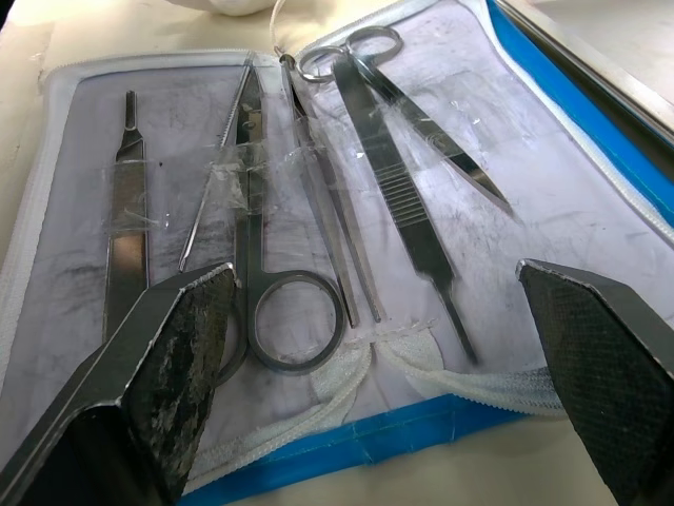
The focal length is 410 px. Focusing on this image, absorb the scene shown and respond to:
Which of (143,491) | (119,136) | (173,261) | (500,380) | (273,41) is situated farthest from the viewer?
(273,41)

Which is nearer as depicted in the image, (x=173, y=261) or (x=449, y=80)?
(x=173, y=261)

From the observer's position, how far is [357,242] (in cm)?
11.1

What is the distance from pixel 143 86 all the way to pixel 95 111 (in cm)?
2.1

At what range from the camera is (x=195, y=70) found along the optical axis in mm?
163

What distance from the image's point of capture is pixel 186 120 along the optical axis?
0.479 ft

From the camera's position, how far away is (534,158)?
0.12 m

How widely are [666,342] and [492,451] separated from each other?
0.130 ft

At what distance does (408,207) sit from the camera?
0.12 meters

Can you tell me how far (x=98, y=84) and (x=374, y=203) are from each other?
12.5 centimetres

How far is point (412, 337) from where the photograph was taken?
0.314ft

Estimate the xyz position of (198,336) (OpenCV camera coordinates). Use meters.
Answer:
(-0.026, 0.016, 0.076)

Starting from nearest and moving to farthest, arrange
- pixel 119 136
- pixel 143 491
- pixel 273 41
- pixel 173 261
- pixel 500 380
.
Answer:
1. pixel 143 491
2. pixel 500 380
3. pixel 173 261
4. pixel 119 136
5. pixel 273 41

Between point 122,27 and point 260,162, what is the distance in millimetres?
146

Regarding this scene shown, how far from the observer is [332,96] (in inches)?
5.87

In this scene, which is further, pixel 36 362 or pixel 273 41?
pixel 273 41

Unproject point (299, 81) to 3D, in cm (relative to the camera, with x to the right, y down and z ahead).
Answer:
(-1.4, -6.4, 15.6)

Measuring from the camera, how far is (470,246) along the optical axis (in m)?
0.11

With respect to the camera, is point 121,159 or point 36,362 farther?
point 121,159

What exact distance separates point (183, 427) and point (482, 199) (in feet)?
0.30

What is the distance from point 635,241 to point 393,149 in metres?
0.07

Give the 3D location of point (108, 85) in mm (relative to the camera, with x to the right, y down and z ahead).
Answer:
(-90, -65, 160)

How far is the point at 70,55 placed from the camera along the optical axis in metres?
0.19
